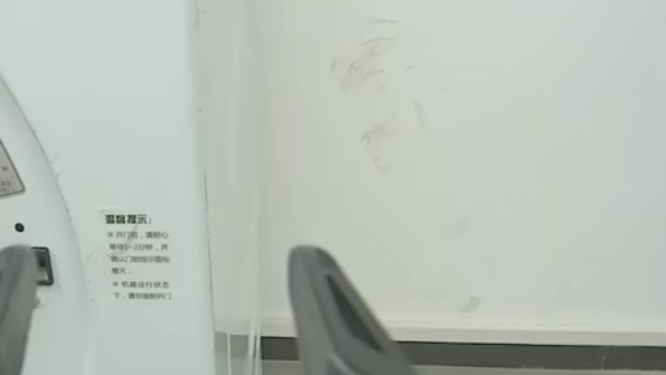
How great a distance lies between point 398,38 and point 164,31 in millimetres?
651

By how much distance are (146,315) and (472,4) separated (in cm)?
68.1

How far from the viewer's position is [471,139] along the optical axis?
36.97 inches

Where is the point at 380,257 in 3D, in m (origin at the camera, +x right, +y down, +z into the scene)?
(0.065, 0.102, 0.999)

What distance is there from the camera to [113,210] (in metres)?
0.291

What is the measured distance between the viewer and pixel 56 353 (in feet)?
1.116

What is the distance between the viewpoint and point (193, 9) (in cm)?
26.5

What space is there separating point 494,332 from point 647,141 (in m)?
0.321

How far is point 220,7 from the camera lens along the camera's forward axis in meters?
0.338

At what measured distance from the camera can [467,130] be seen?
0.933 meters

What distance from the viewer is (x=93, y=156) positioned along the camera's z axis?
0.922 feet

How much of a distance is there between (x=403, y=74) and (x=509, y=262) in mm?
312

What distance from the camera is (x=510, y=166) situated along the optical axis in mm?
951

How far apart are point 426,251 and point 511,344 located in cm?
19.5

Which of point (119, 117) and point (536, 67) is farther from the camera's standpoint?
point (536, 67)

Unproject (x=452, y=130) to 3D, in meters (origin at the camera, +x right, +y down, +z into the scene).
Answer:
(0.149, -0.075, 0.933)

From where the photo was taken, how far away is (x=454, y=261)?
100.0cm

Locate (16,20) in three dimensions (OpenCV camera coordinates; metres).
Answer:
(-0.134, -0.074, 0.257)

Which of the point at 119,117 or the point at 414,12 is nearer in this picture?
the point at 119,117

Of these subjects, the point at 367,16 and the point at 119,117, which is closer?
the point at 119,117

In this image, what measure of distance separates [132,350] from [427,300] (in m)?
0.745
